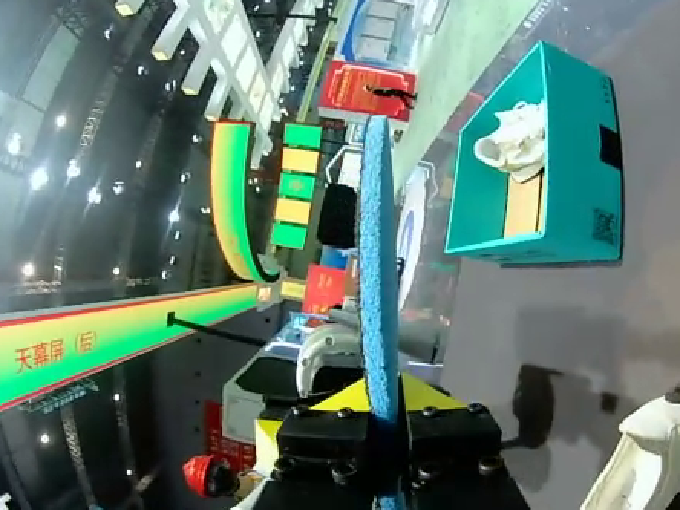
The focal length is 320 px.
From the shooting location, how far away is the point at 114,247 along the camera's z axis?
547.0cm

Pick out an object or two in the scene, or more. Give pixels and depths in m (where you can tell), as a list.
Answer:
- shoe (642,496)
- insole (377,244): 0.088 m

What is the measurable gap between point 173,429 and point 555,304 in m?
8.80

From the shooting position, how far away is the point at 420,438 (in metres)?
0.07

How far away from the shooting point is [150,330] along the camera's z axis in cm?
626.4

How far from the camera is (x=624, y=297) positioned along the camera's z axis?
286 millimetres

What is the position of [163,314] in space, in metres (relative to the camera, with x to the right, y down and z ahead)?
(-4.108, 1.325, 6.590)

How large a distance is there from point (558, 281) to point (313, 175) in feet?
25.63

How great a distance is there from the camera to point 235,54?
660.8cm

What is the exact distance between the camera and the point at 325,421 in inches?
3.35

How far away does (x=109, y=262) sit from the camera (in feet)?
17.72

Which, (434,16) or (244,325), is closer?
(434,16)

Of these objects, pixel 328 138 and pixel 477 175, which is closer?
pixel 477 175

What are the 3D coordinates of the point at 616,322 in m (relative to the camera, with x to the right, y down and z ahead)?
(0.344, 0.087, 0.292)

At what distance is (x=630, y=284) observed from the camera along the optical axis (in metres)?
0.28

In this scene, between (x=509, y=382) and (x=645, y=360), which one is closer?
(x=645, y=360)

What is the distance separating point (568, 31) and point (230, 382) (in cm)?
623.8

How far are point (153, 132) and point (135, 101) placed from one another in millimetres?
876
